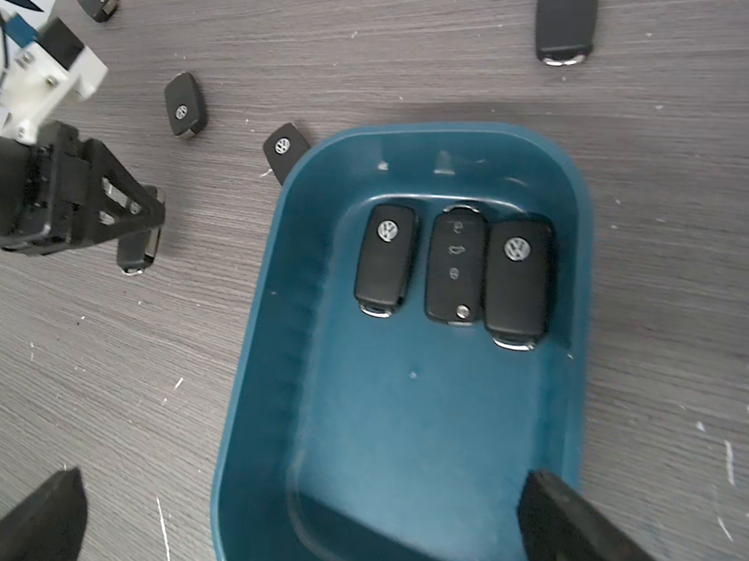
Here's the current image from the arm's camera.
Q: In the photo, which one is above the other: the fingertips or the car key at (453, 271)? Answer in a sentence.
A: The car key at (453, 271) appears above the fingertips in the photo.
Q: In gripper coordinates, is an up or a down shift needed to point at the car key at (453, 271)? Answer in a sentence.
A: It's down.
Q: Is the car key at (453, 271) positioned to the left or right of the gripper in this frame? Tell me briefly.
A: Right for the car key at (453, 271).
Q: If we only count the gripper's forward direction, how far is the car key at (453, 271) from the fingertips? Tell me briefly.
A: Around 16.6 cm forward.
